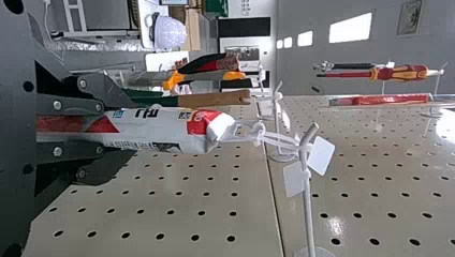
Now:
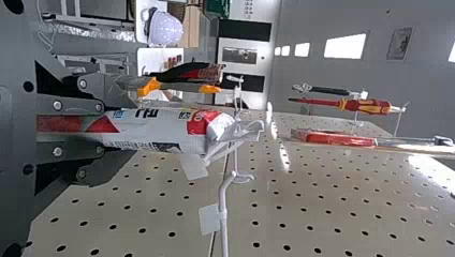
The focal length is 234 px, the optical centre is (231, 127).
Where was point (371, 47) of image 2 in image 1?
[379, 25]
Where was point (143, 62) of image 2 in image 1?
[151, 68]
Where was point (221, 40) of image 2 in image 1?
[222, 40]
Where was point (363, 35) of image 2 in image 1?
[368, 15]
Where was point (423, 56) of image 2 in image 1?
[438, 25]
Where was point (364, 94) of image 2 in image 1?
[390, 65]
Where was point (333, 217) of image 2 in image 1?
[395, 183]
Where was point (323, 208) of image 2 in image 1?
[381, 175]
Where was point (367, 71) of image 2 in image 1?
[377, 50]
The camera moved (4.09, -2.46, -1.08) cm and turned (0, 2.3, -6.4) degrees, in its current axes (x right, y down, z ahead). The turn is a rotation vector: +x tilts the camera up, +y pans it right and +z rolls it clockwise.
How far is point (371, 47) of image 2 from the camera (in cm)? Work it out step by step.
Match in image 1: (379, 25)
Lens distortion: small
Without the rotation = (379, 25) rotated by (0, -2.3, 6.4) degrees = (376, 44)
Parallax in x = 376 − 371 = 5 px, too small to triangulate
Depth ≈ 225.6 cm
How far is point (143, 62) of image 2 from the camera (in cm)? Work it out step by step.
Match in image 1: (151, 68)
Lens distortion: small
Without the rotation = (151, 68) rotated by (0, -2.3, 6.4) degrees = (148, 58)
Parallax in x = 148 − 143 = 5 px, too small to triangulate
Depth ≈ 161.5 cm
